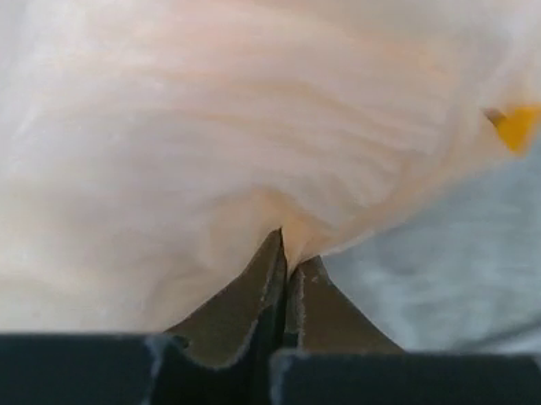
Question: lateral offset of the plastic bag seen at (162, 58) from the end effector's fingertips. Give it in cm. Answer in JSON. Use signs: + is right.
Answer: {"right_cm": -6.6}

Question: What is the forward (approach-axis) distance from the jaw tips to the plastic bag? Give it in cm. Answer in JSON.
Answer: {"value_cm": 11.8}

